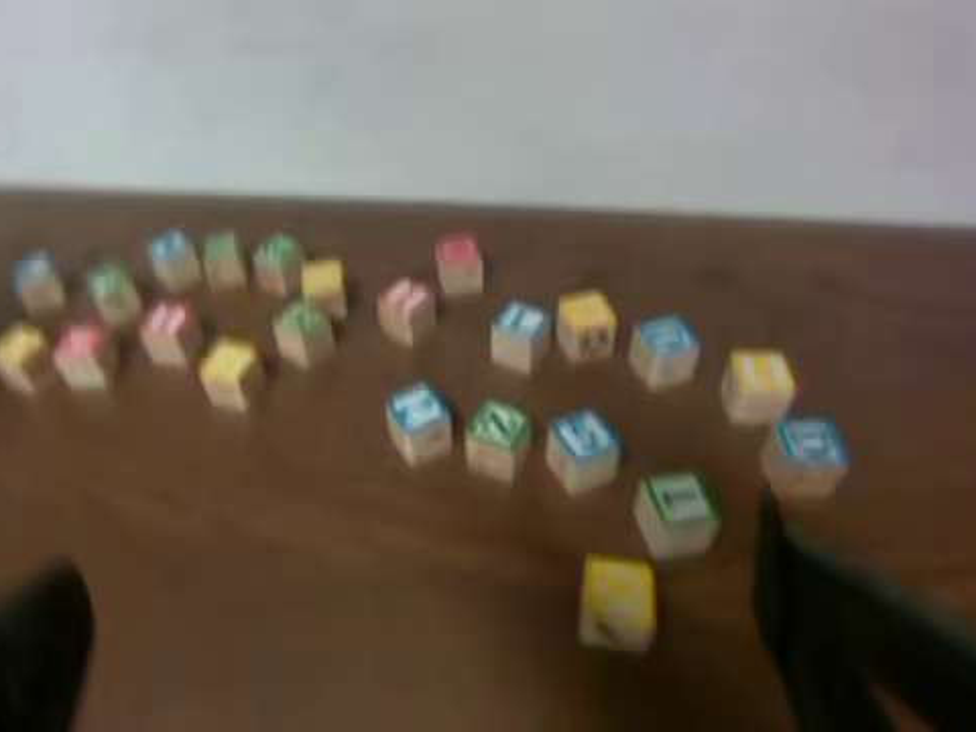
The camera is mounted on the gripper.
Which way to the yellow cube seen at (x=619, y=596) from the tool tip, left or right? The lateral correction needed for the yellow cube seen at (x=619, y=596) is to the right.
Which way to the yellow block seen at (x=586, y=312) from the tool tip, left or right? The lateral correction needed for the yellow block seen at (x=586, y=312) is to the right.
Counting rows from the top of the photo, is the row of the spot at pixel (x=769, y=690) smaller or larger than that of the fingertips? The row number is larger for the spot at pixel (x=769, y=690).
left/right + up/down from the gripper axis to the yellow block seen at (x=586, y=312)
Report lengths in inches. In the gripper's own frame, pointing the fingers straight at the yellow block seen at (x=586, y=312) calls for a shift of 5 inches right and 3 inches down.
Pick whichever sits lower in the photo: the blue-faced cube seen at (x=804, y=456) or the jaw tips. In the photo, the jaw tips appear lower than the blue-faced cube seen at (x=804, y=456).
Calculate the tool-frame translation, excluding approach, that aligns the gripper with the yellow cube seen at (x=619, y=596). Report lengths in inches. The sideways and vertical offset from the gripper's axis to the yellow cube seen at (x=619, y=596) is 4 inches right and 6 inches down.
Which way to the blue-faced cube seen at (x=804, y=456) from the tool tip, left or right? The lateral correction needed for the blue-faced cube seen at (x=804, y=456) is to the right.
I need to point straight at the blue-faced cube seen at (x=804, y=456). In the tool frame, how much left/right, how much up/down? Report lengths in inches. The alignment correction needed for the blue-faced cube seen at (x=804, y=456) in the end effector's frame is 8 inches right and 5 inches down.
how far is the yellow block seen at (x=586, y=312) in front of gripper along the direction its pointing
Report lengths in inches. Moving straight along its axis, the tool tip reaches the level of the yellow block seen at (x=586, y=312) after 14 inches.
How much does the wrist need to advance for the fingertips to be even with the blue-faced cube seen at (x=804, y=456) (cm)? For the fingertips to be even with the blue-faced cube seen at (x=804, y=456), the arm must advance 23 centimeters.
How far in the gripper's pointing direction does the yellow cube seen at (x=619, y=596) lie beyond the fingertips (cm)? The approach-axis offset between the TCP and the yellow cube seen at (x=619, y=596) is 16 centimeters.
